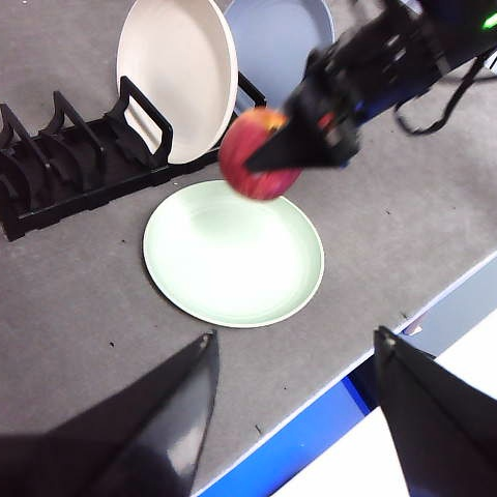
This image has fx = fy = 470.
the apple at (259, 123) z-depth - 38.9 cm.
the green plate at (238, 261) z-depth - 53.4 cm.
jaw alignment to the apple at (259, 123) - 3.2 cm left, 3.3 cm up.
